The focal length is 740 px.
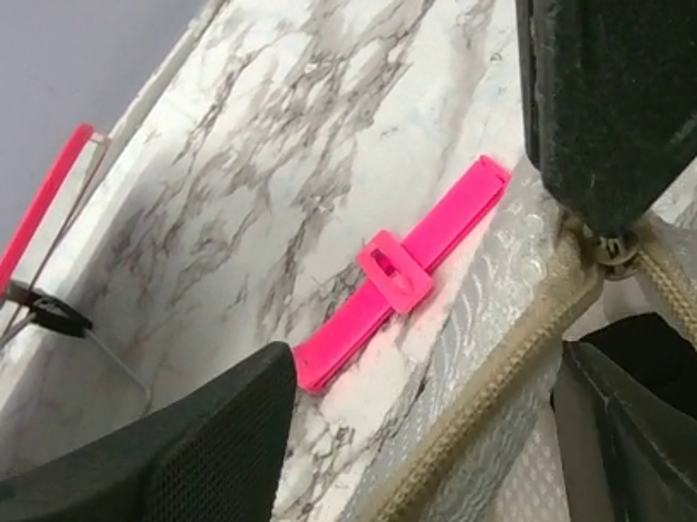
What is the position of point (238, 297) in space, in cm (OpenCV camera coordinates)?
(-6.7, 2.3, 48.1)

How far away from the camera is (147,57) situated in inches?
25.75

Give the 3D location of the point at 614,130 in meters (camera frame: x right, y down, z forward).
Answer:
(0.031, -0.015, 0.084)

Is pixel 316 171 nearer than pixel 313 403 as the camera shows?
No

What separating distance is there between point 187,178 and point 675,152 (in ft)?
1.661

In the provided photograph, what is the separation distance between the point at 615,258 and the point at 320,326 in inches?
13.03

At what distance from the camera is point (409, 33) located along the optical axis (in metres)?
0.476

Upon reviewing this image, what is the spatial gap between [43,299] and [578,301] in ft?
1.739

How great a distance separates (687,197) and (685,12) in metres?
0.270

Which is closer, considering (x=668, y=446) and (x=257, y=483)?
(x=668, y=446)

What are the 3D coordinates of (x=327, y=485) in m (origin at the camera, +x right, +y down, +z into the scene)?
(-0.010, 0.116, 0.387)

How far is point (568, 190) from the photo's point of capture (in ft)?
0.287

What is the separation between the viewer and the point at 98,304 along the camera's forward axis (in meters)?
0.572

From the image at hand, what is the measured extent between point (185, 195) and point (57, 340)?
0.484ft

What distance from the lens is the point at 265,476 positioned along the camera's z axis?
127mm

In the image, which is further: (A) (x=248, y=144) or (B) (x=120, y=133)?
(B) (x=120, y=133)

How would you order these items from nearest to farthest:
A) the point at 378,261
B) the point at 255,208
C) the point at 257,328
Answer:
the point at 378,261, the point at 257,328, the point at 255,208

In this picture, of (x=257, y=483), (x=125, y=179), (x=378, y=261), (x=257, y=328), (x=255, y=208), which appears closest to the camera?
(x=257, y=483)

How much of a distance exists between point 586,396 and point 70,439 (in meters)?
0.486

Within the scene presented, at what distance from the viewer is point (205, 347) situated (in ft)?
1.586

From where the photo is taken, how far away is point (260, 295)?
0.469 metres

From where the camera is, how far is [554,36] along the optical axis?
3.12 inches

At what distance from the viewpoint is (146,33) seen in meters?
0.644
